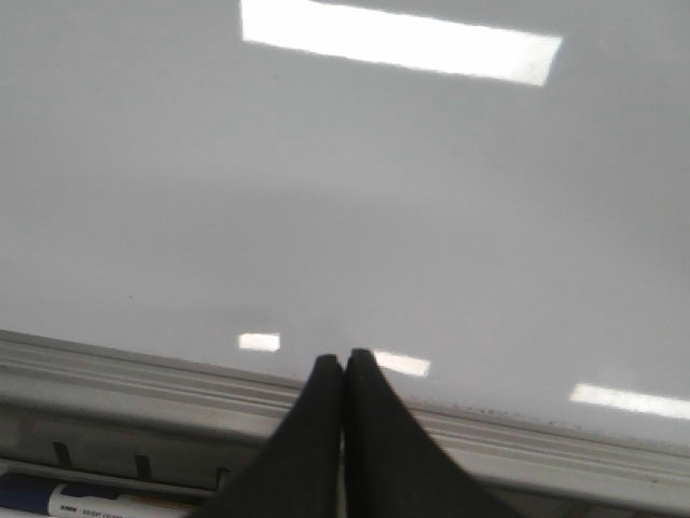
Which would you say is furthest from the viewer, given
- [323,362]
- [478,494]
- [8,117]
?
[8,117]

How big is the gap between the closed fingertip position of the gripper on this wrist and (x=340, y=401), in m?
0.025

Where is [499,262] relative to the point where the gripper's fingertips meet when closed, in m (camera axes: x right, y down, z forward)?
(0.060, -0.026, 0.096)

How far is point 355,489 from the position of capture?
3.74 inches

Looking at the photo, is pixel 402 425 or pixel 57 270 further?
pixel 57 270

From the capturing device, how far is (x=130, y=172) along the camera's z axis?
0.212 meters

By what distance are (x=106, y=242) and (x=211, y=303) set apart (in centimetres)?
4.8

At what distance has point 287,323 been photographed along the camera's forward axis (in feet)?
0.718

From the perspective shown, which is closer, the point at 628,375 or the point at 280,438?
the point at 280,438

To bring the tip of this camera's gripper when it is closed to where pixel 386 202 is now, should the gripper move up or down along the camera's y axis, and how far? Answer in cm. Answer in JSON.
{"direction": "up", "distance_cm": 5.0}

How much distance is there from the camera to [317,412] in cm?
8.7

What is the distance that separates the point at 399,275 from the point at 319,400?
12.7cm

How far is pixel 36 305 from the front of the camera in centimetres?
21.2

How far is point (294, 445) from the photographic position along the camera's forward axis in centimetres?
7.8

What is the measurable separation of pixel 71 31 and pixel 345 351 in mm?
170

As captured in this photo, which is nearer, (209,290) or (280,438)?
(280,438)

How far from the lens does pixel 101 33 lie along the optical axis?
0.707ft

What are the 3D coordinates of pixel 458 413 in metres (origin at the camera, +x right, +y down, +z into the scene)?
(0.045, 0.068, 0.219)

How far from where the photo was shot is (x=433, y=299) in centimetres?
21.5

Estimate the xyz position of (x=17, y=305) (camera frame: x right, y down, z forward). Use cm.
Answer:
(-13.1, 2.3, 21.1)

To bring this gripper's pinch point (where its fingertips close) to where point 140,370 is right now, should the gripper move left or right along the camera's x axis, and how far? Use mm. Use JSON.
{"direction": "left", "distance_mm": 86}

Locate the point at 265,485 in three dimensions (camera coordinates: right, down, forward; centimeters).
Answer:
(-1.1, 3.0, 6.8)

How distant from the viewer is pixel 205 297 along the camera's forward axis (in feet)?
0.710

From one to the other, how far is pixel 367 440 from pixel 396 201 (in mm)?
143

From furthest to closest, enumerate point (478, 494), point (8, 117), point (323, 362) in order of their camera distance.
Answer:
1. point (8, 117)
2. point (323, 362)
3. point (478, 494)

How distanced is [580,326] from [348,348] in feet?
0.309

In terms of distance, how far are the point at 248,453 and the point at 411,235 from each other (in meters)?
0.123
